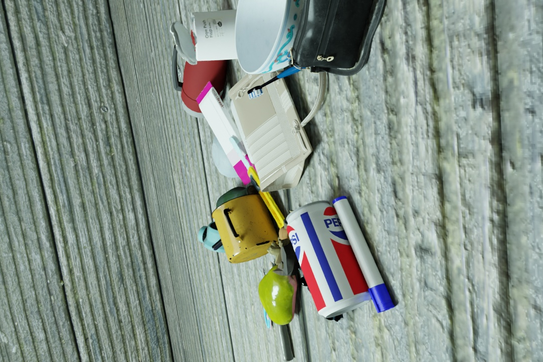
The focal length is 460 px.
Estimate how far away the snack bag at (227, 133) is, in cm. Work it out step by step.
Opposite edges: (202, 90), (251, 181)
Actual span across the view ≈ 19.5 cm
Span in the image = sqrt((251 - 202)^2 + (181 - 90)^2) = 103 px
Depth = focal length * actual span / span in the image = 460 * 19.5 / 103 = 87.1 cm
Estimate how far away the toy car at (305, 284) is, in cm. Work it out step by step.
Opposite edges: (298, 278), (340, 320)
Actual span across the view ≈ 8.2 cm
Span in the image = sqrt((340 - 298)^2 + (320 - 278)^2) = 59 px
Depth = focal length * actual span / span in the image = 460 * 8.2 / 59 = 63.9 cm
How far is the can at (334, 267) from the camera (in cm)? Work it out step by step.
Opposite edges: (303, 205), (348, 311)
Actual span across the view ≈ 14.4 cm
Span in the image = sqrt((348 - 303)^2 + (311 - 205)^2) = 115 px
Depth = focal length * actual span / span in the image = 460 * 14.4 / 115 = 57.6 cm
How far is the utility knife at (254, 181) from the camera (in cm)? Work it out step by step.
Opposite edges: (231, 136), (283, 227)
Actual span across the view ≈ 18.3 cm
Span in the image = sqrt((283 - 231)^2 + (227 - 136)^2) = 105 px
Depth = focal length * actual span / span in the image = 460 * 18.3 / 105 = 80.2 cm
